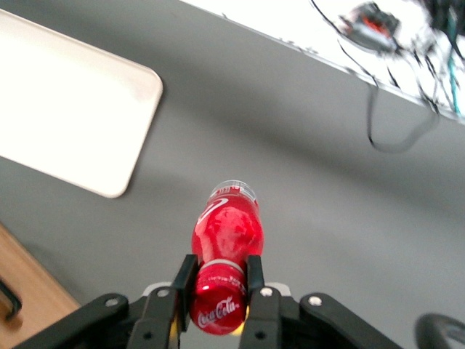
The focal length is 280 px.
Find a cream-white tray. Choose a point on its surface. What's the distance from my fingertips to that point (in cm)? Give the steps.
Where the fingertips would meet: at (218, 271), depth ≈ 15.5 cm
Cream-white tray: at (65, 123), depth ≈ 55.8 cm
Forward = object depth - fingertip depth = 55.8 - 15.5 = 40.3 cm
Right of the fingertips ≈ -33.2 cm
Down from the fingertips ≈ -15.6 cm
Distance = sqrt(forward^2 + right^2 + down^2) = sqrt(40.3^2 + (-33.2)^2 + (-15.6)^2) = 54.5 cm
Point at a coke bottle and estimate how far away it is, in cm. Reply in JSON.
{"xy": [226, 232], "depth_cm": 15.7}
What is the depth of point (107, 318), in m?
0.098
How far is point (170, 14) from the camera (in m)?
0.546
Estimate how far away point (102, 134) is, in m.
0.561
